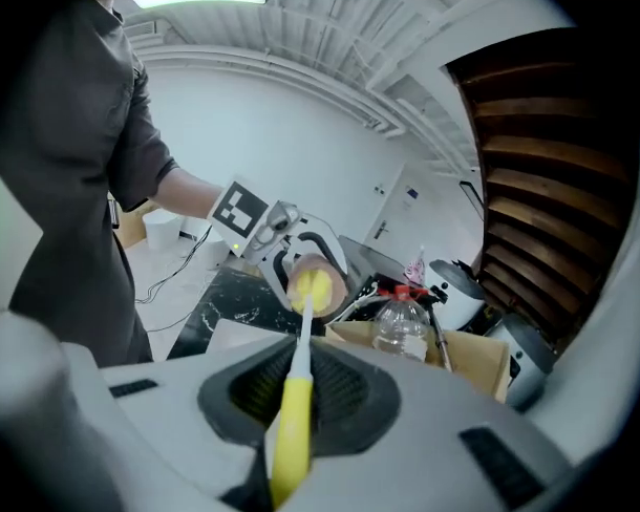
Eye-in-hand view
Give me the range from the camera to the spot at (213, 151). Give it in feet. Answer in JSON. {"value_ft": 5.4}
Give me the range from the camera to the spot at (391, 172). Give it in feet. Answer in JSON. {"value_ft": 6.9}
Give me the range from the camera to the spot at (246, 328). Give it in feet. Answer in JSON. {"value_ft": 1.5}
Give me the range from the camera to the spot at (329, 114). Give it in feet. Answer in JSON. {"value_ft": 5.6}
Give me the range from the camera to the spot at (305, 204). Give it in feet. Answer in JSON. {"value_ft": 7.1}
